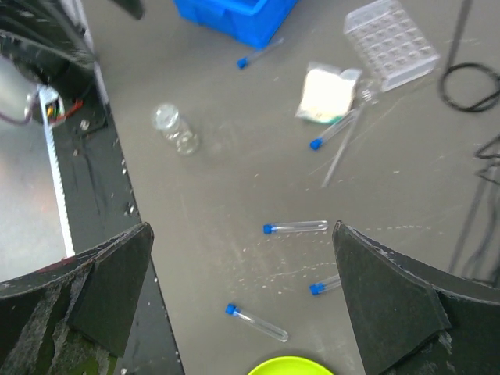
lateral move to align with the blue bin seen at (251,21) (m) = 0.007 right
the blue cap seen at (316,144) horizontal side vs hand = right
the blue cap seen at (316,144) along-axis distance ahead of gripper (m) = 0.260
